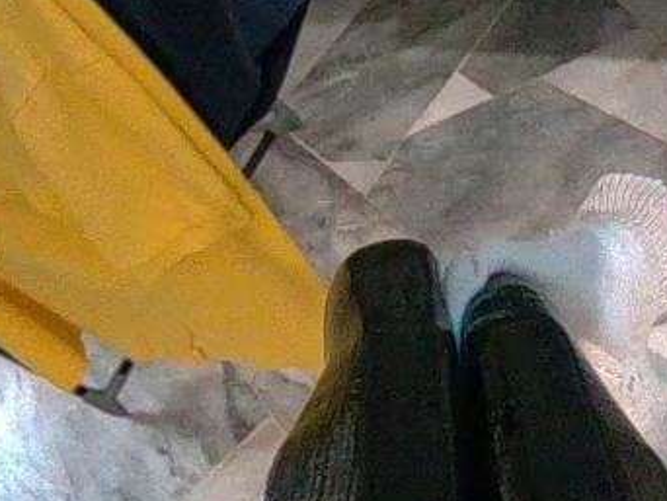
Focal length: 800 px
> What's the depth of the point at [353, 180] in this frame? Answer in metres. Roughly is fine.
about 1.20 metres
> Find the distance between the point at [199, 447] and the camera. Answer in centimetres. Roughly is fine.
about 106 centimetres
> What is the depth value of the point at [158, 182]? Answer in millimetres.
about 560 millimetres
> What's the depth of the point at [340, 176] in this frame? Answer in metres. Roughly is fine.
about 1.22 metres
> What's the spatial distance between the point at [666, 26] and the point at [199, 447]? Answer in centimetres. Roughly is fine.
about 87 centimetres
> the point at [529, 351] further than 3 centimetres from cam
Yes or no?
yes
